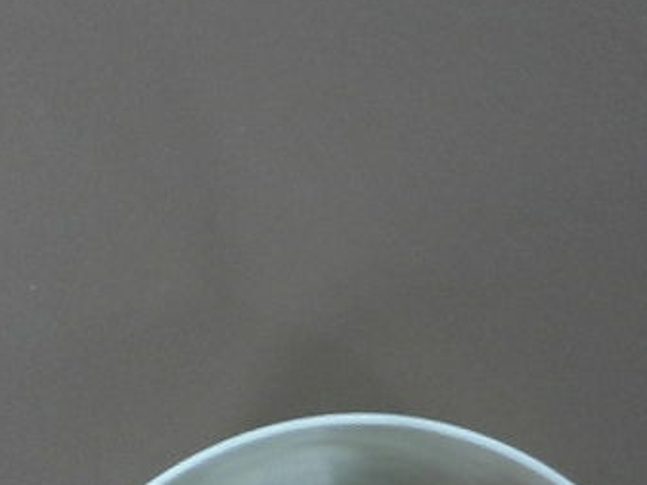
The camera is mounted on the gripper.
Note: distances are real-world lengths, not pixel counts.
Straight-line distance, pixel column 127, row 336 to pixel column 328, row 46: 8.0cm.
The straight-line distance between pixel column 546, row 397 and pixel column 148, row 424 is 8.9cm.
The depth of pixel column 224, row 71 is 20.4cm.
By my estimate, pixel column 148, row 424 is 19.7cm from the camera.
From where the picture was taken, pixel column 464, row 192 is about 20.4cm away.
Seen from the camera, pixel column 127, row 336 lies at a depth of 19.8cm.
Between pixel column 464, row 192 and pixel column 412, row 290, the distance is 2.5cm.
